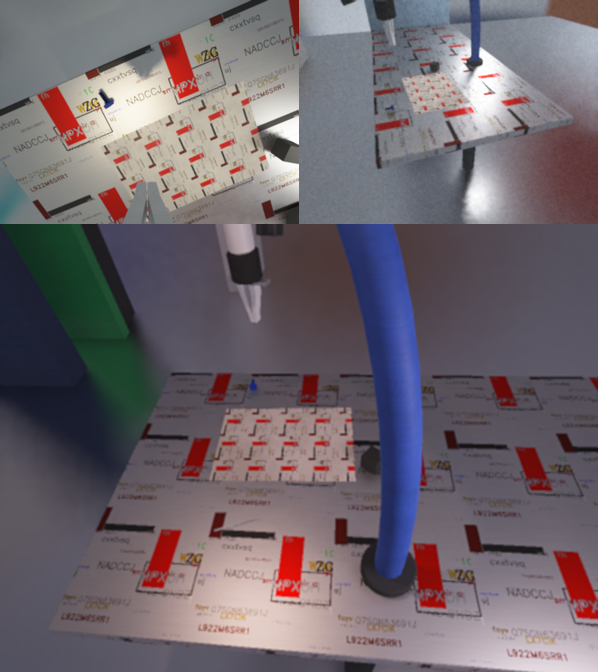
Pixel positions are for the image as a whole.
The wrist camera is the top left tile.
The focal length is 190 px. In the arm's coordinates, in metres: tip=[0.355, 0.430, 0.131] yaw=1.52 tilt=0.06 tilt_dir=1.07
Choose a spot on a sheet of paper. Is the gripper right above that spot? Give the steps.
Sheet of paper: pixel (192, 149)
Where the gripper would land: (139, 112)
Gap right in the picture ≈ 0.106 m
Gap up in the picture ≈ -0.084 m
Picture right, in the arm's axes = (cos(yaw), sin(yaw)) = (cos(1.52), sin(1.52)) = (0.051, 0.999)
Picture up, in the arm's axes = (-sin(yaw), cos(yaw)) = (-0.999, 0.051)
Move = gap right × picture right + gap up × picture up = 0.106 × (0.051, 0.999) + (-0.084) × (-0.999, 0.051) = (0.089, 0.102) m
Goal = tip + move = (0.355, 0.430) + (0.089, 0.102) = (0.444, 0.532) m
Length of the move = √(0.089² + 0.102²) = 0.135 m
Lined up (within 0.02 m)? 0.135 ≥ 0.02, so no
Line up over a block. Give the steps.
Block: pixel (286, 150)
Where the gripper would land: (139, 112)
Gap right in the picture ≈ 0.280 m
Gap up in the picture ≈ -0.078 m
Picture right, in the arm's axes = (cos(yaw), sin(yaw)) = (cos(1.52), sin(1.52)) = (0.051, 0.999)
Picture up, in the arm's axes = (-sin(yaw), cos(yaw)) = (-0.999, 0.051)
Move = gap right × picture right + gap up × picture up = 0.280 × (0.051, 0.999) + (-0.078) × (-0.999, 0.051) = (0.092, 0.276) m
Goal = tip + move = (0.355, 0.430) + (0.092, 0.276) = (0.447, 0.706) m
Length of the move = √(0.092² + 0.276²) = 0.291 m
Lined up already (within 0.02 m)? 0.291 ≥ 0.02, so no
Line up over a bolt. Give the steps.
Bolt: pixel (106, 101)
Where the gripper would land: (139, 112)
Gap right in the picture ≈ -0.057 m
Gap up in the picture ≈ 0.025 m
Picture right, in the arm's axes = (cos(yaw), sin(yaw)) = (cos(1.52), sin(1.52)) = (0.051, 0.999)
Picture up, in the arm's axes = (-sin(yaw), cos(yaw)) = (-0.999, 0.051)
Move = gap right × picture right + gap up × picture up = -0.057 × (0.051, 0.999) + 0.025 × (-0.999, 0.051) = (-0.028, -0.056) m
Goal = tip + move = (0.355, 0.430) + (-0.028, -0.056) = (0.327, 0.374) m
Length of the move = √((-0.028)² + (-0.056)²) = 0.063 m
Lined up already (within 0.02 m)? 0.063 ≥ 0.02, so no
